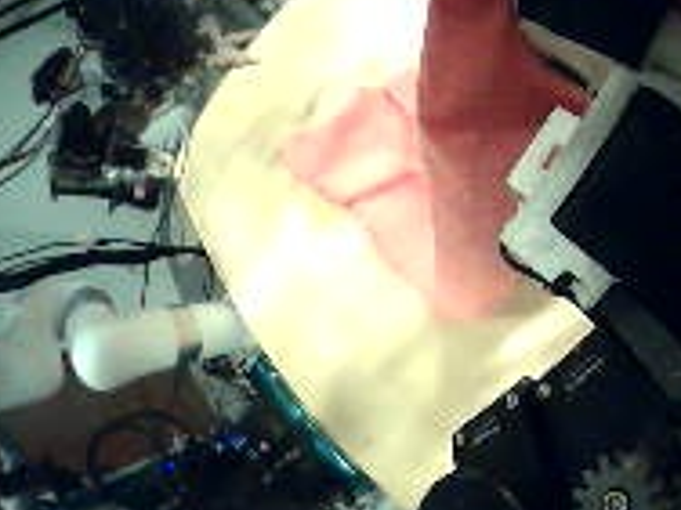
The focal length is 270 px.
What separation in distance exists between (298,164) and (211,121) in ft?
1.23

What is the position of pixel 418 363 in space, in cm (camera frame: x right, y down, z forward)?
(8.6, 12.9, 30.0)

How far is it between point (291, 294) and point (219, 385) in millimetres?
486

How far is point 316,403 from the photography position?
384 millimetres

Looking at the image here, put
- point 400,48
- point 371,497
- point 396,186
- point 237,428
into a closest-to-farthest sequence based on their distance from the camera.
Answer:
point 396,186, point 400,48, point 371,497, point 237,428

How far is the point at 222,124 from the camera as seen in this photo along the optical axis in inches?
21.26

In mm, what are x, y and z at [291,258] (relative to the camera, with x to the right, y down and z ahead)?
(-72, 5, 408)

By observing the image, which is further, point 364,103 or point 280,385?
point 280,385

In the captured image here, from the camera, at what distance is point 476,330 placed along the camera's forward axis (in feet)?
0.86

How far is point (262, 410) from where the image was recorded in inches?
21.98

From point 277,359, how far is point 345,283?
0.18 metres

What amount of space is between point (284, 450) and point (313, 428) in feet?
0.37

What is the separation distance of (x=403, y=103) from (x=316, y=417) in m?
0.44

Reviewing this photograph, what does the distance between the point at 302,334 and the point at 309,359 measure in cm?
3.8

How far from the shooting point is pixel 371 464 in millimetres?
334

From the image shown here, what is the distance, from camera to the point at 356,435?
347 mm

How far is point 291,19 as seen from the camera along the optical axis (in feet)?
1.52

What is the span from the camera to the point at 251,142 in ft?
1.56

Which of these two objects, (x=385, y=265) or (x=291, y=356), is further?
(x=291, y=356)

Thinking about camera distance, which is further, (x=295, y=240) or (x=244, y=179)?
(x=244, y=179)

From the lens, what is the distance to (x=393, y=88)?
0.28 metres

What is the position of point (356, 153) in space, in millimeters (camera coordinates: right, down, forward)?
(15, -116, 305)

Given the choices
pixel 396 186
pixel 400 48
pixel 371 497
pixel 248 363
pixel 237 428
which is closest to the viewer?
pixel 396 186
